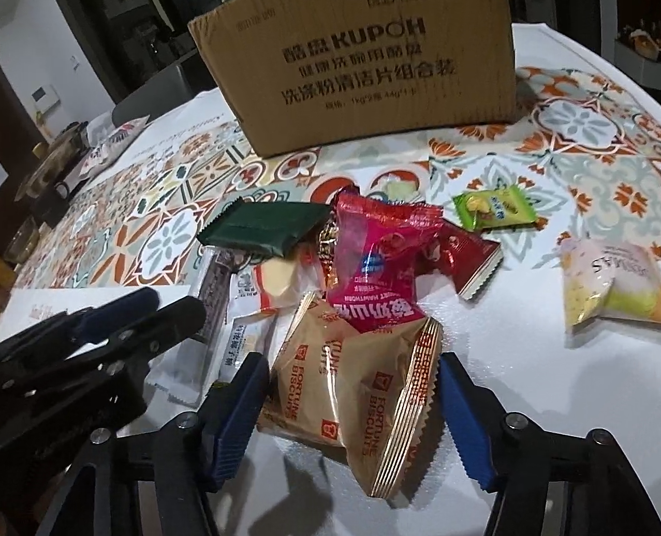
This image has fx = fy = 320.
The surface at x=200, y=446 lies at roughly 3 inches from the camera.
As the crow flies, the gold crinkly foil biscuit packet @ x=346, y=396 to the white tabletop @ x=578, y=406 is 4 inches.
When the gold crinkly foil biscuit packet @ x=346, y=396 and the surface at x=512, y=347 are compared by camera distance, the farther is the surface at x=512, y=347.
For the surface at x=259, y=456 versus the white tabletop @ x=578, y=406, the deeper object is the surface at x=259, y=456.
The estimated depth of the surface at x=552, y=260 from the camera is 5 inches.
